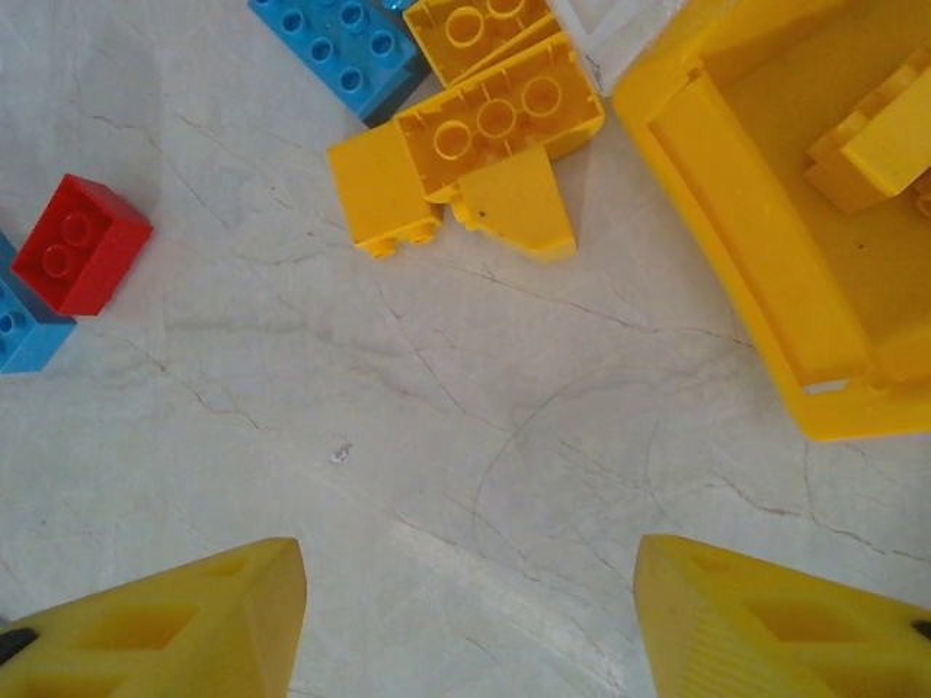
(1) I'm trying to aim at the yellow-orange bin seen at (728, 220) — tell me the sideways and up/down shift.
A: left: 0.07 metres, down: 0.03 metres
B: right: 0.07 metres, up: 0.03 metres
C: left: 0.07 metres, up: 0.03 metres
D: right: 0.07 metres, down: 0.03 metres
Solution: B
(2) The yellow brick seen at (873, 137) relative to the end effector axis, up/down, as seen from the wrist camera?
A: down: 0.06 metres
B: up: 0.06 metres
Solution: B
(3) If the end effector should aim straight at the blue brick seen at (342, 44), what in-plane move is needed?
A: left: 0.04 metres, up: 0.08 metres
B: right: 0.04 metres, down: 0.08 metres
C: left: 0.04 metres, down: 0.08 metres
D: right: 0.04 metres, up: 0.08 metres
Solution: A
(4) Does the yellow brick seen at (873, 137) appear on the left or right relative to the tool tip?
A: right
B: left
Solution: A
(5) Tell me whether the jaws would still fall short of the blue brick seen at (342, 44) once pushed 0.07 metres along their axis.
A: No
B: Yes
Solution: B
